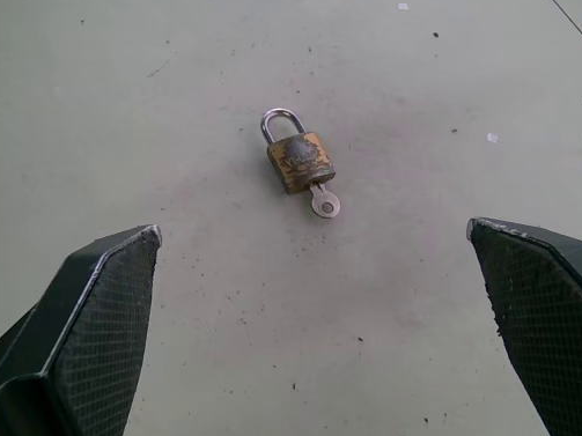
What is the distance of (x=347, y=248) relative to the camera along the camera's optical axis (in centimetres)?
19.9

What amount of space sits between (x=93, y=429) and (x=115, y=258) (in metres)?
0.027

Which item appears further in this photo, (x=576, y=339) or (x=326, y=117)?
(x=326, y=117)

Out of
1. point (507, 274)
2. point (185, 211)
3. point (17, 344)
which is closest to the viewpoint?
point (17, 344)

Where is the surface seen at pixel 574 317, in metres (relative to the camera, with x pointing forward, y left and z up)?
(0.069, -0.042, -0.015)

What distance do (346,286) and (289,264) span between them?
25 millimetres

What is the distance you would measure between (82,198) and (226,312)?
0.262 feet

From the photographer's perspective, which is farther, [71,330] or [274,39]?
[274,39]

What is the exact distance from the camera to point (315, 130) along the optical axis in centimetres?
22.5

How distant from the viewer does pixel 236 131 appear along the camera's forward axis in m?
0.219

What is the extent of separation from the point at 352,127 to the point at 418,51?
0.234ft

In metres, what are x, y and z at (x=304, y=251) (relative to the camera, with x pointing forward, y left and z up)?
(0.196, -0.006, -0.014)

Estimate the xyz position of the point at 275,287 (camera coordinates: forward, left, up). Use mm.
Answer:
(187, 6, -28)

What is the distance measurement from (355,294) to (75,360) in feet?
0.459

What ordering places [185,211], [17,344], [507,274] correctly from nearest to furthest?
[17,344] < [507,274] < [185,211]

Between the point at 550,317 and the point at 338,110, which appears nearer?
the point at 550,317

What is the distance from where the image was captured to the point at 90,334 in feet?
0.217

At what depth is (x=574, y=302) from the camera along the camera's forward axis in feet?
0.227

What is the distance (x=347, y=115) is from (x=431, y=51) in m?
0.072

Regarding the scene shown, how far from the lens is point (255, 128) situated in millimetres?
221

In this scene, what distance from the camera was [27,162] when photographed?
0.645 ft

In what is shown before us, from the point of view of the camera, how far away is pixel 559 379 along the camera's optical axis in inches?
2.88

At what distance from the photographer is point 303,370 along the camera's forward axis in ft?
0.563
